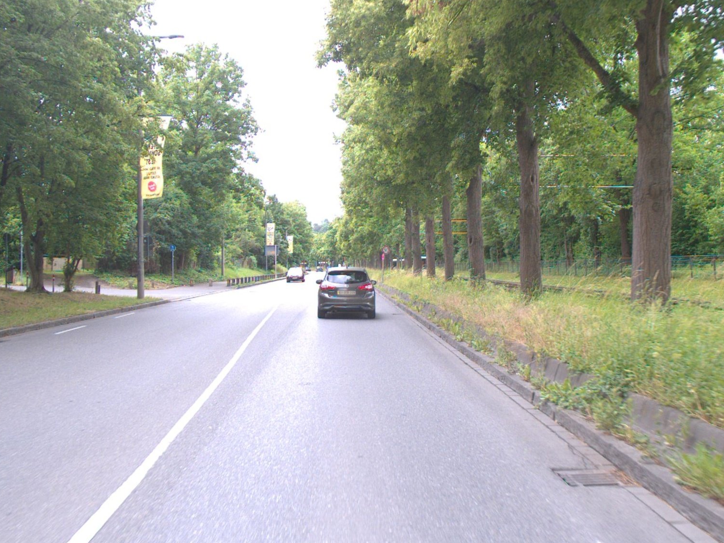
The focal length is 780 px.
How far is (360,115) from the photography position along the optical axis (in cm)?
2417

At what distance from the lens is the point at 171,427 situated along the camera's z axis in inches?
295

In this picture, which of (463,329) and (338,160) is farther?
(338,160)

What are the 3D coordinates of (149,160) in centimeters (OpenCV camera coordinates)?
(-920, -457, 3352)

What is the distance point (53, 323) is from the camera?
68.8 ft

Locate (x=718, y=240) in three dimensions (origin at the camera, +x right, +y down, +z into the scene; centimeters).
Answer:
(1835, -150, 3986)

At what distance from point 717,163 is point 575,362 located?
38584 millimetres

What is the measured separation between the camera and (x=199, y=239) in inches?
2325

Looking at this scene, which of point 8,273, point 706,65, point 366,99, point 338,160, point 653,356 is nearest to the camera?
point 653,356

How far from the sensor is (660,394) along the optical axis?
6815 mm

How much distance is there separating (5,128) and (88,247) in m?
12.2

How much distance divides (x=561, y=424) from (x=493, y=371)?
397cm

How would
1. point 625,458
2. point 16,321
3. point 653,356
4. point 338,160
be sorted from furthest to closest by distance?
point 338,160
point 16,321
point 653,356
point 625,458

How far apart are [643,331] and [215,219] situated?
5515 centimetres

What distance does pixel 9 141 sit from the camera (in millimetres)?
21530

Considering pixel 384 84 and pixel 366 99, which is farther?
pixel 366 99

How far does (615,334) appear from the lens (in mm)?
8498

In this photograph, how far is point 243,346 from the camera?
15.0 m

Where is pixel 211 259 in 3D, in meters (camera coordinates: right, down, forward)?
(-15.00, -1.16, 77.19)

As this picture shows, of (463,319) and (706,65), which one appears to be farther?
(463,319)

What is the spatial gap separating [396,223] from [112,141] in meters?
50.7

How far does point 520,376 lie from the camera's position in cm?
1021

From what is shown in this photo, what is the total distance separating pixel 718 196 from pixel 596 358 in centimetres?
3508
